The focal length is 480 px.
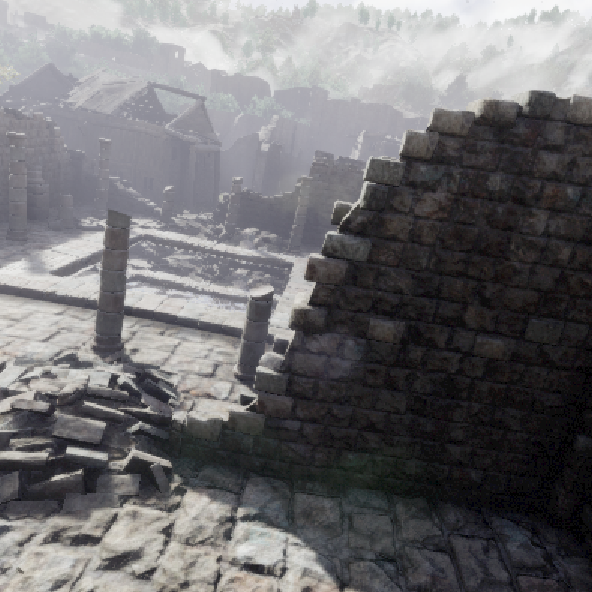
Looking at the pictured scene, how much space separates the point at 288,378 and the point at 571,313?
15.2 feet

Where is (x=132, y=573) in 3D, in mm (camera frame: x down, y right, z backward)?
(3510, -2077, -6477)

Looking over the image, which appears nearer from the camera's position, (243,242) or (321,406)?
(321,406)

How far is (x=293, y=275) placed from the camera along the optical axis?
19.4 metres

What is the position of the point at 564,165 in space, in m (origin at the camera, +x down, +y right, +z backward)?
(-1.91, 3.90, -6.72)

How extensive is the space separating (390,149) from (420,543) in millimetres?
50037

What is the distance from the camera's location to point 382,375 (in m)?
8.04

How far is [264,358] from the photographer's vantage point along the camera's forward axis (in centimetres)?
835

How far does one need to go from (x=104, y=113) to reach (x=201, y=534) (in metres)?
34.2

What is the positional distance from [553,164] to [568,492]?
17.6 ft

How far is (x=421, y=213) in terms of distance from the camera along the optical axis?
23.4 feet

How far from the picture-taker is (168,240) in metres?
22.0

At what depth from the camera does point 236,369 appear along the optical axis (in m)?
11.7

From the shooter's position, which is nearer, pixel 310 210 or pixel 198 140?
pixel 310 210

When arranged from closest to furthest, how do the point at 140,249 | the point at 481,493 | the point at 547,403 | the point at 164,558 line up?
the point at 164,558 < the point at 547,403 < the point at 481,493 < the point at 140,249

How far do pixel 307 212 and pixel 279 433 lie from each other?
1976cm

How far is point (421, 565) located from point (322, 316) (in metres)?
3.91

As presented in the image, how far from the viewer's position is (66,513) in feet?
23.5

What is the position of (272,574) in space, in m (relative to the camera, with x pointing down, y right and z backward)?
(3.75, -0.31, -6.82)

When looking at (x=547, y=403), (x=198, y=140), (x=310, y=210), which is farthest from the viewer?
(x=198, y=140)

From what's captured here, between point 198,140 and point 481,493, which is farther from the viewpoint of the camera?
point 198,140

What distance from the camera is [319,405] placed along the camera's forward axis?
825 cm

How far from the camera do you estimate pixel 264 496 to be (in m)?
8.15
